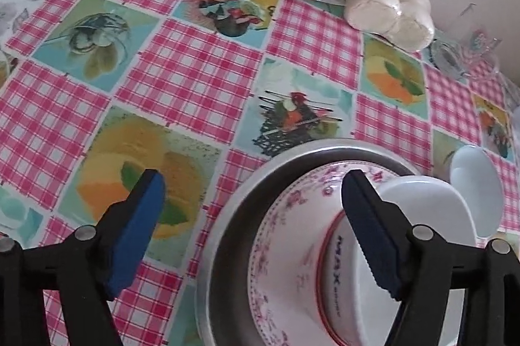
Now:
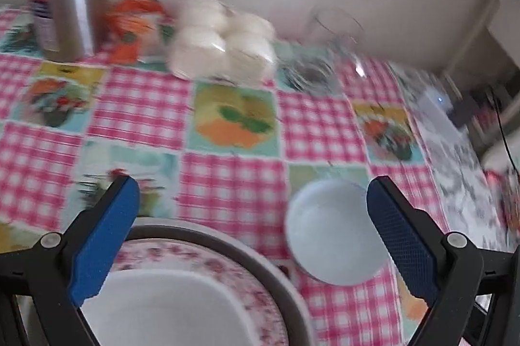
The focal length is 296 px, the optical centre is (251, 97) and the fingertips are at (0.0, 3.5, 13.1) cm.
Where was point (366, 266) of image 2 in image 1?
[486, 227]
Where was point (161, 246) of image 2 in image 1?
[369, 171]
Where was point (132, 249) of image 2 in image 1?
[345, 170]
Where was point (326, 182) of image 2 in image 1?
[472, 149]
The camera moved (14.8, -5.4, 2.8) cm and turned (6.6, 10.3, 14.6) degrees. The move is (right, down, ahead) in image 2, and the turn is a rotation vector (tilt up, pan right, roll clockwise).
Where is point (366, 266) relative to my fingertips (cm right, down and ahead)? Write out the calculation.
Same point in image 1: (486, 227)
Lens distortion: too large to triangulate
Depth ≈ 24.1 cm
Right of the camera ≈ 11.3 cm
Down from the camera ≈ 16.7 cm
Offset = (right, down, depth) − fingertips = (11.3, 16.7, 24.1) − (0.0, 3.5, 13.1) = (11.3, 13.2, 11.0) cm
Would the fingertips close on that exact spot? no
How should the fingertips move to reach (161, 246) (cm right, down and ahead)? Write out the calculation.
Same point in image 1: (369, 171)
Lens distortion: too large to triangulate
Depth ≈ 21.2 cm
Right of the camera ≈ -7.4 cm
Down from the camera ≈ 12.2 cm
Offset = (right, down, depth) − fingertips = (-7.4, 12.2, 21.2) − (0.0, 3.5, 13.1) = (-7.4, 8.7, 8.1) cm
Would the fingertips close on that exact spot? no
